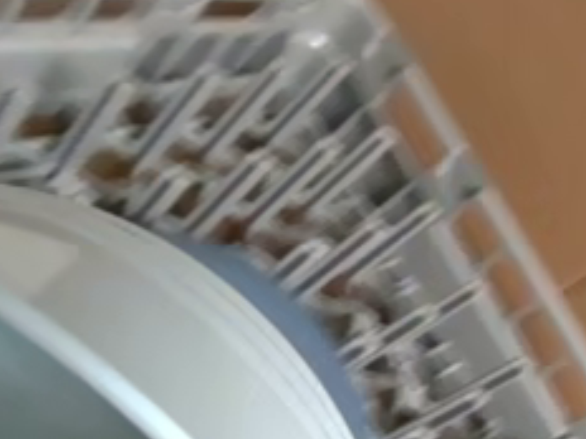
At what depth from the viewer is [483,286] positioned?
0.515 meters

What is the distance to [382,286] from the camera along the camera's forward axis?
1.780 feet

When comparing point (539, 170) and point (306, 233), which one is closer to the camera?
point (306, 233)

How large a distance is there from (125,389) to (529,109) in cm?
58.0

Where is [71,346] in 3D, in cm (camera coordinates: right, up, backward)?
(-1.7, -1.0, -6.8)

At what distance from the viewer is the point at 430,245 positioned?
21.11 inches

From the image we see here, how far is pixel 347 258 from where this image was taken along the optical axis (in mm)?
527

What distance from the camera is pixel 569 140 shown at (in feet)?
1.939

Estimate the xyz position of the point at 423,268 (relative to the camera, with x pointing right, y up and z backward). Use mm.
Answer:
(88, -33, -544)

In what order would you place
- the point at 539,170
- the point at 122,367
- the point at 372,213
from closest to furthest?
the point at 122,367
the point at 372,213
the point at 539,170

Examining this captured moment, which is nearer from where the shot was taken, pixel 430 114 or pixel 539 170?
pixel 430 114

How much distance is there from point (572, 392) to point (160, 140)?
0.987 ft

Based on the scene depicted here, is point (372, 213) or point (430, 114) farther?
point (372, 213)

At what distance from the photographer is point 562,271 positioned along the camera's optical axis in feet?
2.024

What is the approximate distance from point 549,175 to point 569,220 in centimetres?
3.8

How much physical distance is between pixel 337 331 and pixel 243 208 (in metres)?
0.094

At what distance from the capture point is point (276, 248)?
51.3cm

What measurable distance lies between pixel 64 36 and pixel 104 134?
0.183ft

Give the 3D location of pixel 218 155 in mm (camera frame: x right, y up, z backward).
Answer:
(-43, 38, -516)

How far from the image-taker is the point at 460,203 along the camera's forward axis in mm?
524

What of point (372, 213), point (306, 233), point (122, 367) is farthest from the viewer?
point (372, 213)

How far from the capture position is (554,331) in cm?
49.7

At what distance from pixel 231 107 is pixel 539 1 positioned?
9.28 inches
